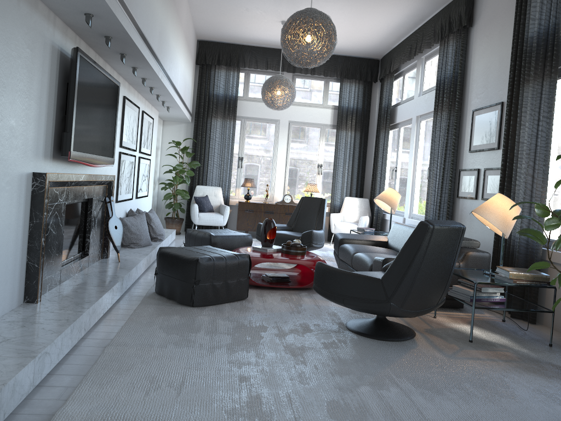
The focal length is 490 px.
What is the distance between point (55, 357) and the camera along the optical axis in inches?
90.2

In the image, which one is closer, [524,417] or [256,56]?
[524,417]

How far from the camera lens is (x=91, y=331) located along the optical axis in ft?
9.49

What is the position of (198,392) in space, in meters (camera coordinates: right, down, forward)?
(-0.37, 0.90, 2.16)

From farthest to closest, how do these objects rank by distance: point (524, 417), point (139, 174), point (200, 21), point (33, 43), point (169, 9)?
point (200, 21) → point (139, 174) → point (169, 9) → point (33, 43) → point (524, 417)

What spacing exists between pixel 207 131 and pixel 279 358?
613 centimetres

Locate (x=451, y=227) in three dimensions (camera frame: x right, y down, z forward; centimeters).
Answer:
(103, 22, 294)

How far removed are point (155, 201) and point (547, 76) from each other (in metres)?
6.21

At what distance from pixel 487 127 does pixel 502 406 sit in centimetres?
335

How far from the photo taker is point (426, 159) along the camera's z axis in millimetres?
6657

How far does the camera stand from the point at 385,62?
8.19 m

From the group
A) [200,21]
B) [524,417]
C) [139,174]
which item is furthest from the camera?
[200,21]

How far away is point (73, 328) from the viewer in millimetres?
2540

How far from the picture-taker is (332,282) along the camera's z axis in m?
3.19

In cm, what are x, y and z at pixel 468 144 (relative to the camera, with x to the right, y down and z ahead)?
(208, -52, 538)

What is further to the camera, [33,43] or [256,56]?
[256,56]

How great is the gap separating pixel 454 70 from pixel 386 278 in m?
3.57

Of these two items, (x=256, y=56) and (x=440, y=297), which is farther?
(x=256, y=56)

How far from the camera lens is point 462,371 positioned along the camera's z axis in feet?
8.80

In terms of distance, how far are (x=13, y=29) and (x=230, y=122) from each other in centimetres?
597

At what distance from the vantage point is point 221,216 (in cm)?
776

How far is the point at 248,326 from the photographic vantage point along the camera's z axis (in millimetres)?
3231

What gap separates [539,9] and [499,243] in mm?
2033
